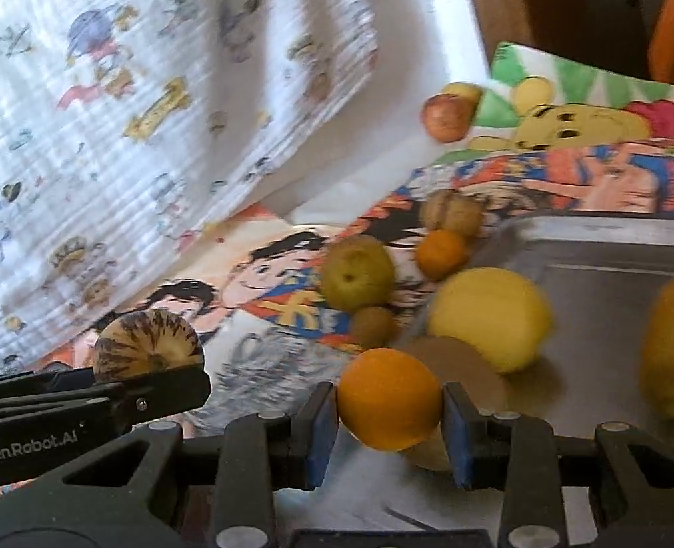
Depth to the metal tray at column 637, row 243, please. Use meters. 0.291 m
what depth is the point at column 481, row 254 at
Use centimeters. 33.8 cm
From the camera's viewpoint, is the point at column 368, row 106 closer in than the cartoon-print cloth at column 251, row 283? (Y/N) N
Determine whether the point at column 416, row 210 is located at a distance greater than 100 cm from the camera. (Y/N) N
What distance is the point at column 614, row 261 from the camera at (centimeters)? 28.7 cm
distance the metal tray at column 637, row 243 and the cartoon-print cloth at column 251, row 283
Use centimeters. 31.4 cm
